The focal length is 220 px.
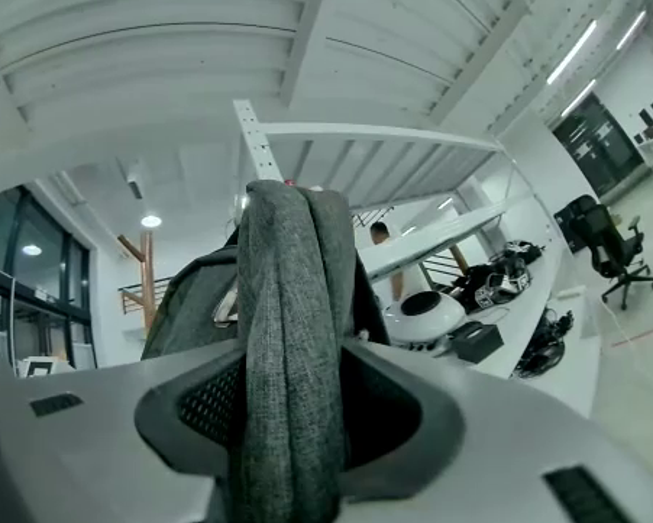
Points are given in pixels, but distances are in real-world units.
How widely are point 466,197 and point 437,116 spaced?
1.419 meters

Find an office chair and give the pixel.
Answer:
(613, 244)

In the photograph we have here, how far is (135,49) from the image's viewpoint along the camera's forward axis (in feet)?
1.944

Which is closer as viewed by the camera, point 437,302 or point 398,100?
point 437,302

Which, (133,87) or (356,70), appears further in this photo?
(356,70)

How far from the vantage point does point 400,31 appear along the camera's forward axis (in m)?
1.183

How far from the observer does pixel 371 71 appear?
150.8cm

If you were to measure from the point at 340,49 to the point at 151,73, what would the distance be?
136.9 cm

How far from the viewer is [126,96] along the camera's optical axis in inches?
31.06

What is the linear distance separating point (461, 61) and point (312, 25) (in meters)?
2.032

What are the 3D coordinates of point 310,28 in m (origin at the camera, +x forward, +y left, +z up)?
(0.879, 0.062, 1.398)

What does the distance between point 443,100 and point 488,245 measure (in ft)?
6.374

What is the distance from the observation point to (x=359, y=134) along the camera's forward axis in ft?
2.219

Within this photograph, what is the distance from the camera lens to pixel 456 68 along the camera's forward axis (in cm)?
178.5

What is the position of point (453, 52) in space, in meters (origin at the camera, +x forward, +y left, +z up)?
(1.545, -1.450, 2.133)

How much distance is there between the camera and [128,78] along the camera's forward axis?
70.9cm

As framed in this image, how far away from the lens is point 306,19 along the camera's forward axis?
860 millimetres
